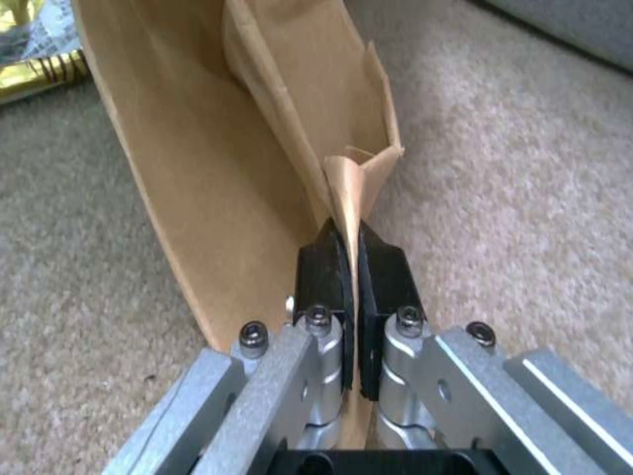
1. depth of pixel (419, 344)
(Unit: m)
0.087
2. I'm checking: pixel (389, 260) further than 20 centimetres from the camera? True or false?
false
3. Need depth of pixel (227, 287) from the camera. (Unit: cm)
15.7
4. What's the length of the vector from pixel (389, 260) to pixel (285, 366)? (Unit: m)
0.053
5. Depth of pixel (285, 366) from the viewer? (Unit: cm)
7.5
